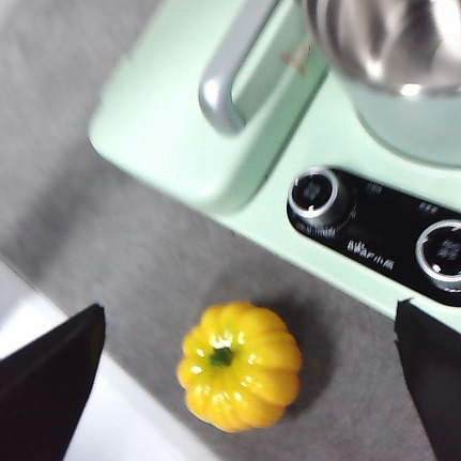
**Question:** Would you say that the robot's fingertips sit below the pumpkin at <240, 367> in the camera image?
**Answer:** no

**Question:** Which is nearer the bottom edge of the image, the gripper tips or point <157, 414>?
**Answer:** point <157, 414>

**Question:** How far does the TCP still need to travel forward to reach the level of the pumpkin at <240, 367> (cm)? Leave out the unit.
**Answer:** 13.9

